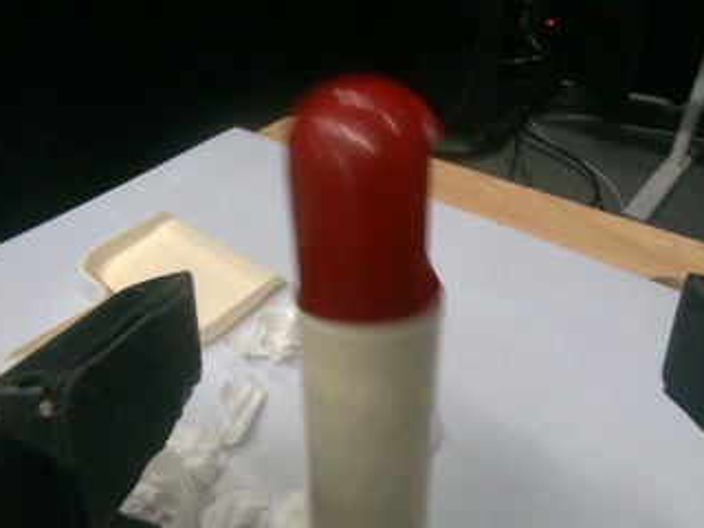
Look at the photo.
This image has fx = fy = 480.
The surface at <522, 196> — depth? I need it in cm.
49 cm
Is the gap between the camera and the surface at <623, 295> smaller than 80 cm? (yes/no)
yes
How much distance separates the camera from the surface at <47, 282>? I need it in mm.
450 mm
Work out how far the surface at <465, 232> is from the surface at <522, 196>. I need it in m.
0.11 m
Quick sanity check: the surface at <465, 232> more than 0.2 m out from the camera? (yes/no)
yes
